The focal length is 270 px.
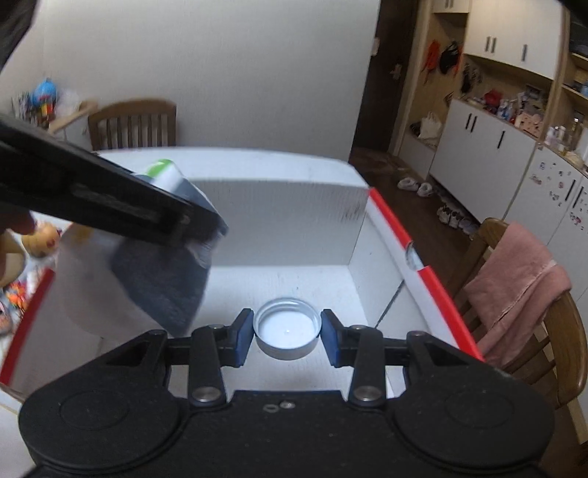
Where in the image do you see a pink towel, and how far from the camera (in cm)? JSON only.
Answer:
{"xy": [515, 279], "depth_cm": 41.2}

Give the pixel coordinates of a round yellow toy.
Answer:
(40, 239)

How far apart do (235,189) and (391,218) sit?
0.145m

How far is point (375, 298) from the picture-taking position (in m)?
0.259

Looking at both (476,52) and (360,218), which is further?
(476,52)

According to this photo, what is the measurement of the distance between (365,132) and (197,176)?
2767 mm

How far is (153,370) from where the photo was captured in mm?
65

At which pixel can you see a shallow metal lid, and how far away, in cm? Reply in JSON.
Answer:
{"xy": [287, 333], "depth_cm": 13.8}

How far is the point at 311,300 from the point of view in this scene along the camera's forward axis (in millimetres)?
282

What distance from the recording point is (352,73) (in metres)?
1.046

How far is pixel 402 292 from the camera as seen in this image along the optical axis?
0.213 meters

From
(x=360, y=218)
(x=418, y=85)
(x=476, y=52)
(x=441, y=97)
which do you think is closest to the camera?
(x=360, y=218)

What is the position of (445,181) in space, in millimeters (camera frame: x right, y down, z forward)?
(1393, -619, 2080)

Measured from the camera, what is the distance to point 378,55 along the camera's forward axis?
2197 millimetres

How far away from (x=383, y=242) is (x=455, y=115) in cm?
237.7

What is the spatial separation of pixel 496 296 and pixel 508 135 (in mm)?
1654

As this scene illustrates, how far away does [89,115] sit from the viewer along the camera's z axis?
0.878m

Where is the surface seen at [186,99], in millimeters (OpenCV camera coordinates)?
(-457, -682, 1027)

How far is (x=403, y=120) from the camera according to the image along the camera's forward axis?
8.450ft

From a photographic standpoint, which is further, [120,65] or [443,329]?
[120,65]
